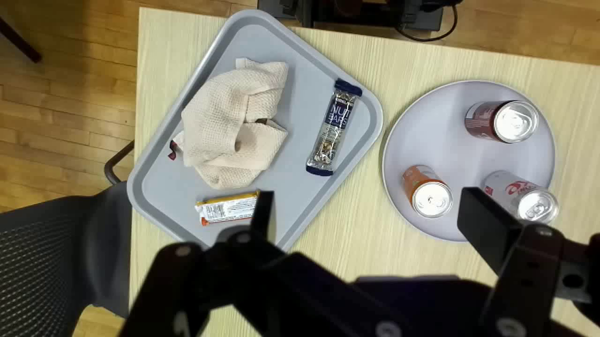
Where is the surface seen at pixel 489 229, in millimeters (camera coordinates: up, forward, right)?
(-25, 133, 72)

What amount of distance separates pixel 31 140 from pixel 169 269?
1748 millimetres

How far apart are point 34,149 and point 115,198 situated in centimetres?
77.8

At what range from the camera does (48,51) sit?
4.463 ft

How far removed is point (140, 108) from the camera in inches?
23.60

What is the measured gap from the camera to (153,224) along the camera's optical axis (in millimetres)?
640

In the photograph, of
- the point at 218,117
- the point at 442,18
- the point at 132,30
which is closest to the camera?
the point at 218,117

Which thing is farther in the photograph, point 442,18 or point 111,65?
point 111,65

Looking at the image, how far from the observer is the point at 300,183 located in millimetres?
593

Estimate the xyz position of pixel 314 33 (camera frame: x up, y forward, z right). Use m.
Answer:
(0.208, 0.543, 0.018)

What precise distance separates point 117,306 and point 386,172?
91.8cm

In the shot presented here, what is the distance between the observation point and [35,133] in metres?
1.434

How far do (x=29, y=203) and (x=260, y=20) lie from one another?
1536mm

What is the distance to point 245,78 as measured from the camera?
0.511 m

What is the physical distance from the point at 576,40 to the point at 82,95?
182.7cm

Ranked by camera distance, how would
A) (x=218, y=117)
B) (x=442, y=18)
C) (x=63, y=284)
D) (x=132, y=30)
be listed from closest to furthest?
(x=218, y=117)
(x=63, y=284)
(x=442, y=18)
(x=132, y=30)

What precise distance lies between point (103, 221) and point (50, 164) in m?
0.713

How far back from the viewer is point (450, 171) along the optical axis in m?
0.563

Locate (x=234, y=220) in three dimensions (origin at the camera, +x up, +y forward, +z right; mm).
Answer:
(-102, 618, -124)

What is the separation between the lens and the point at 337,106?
1.783ft

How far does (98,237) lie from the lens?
3.209 ft

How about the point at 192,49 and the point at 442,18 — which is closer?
the point at 192,49

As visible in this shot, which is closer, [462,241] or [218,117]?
[218,117]
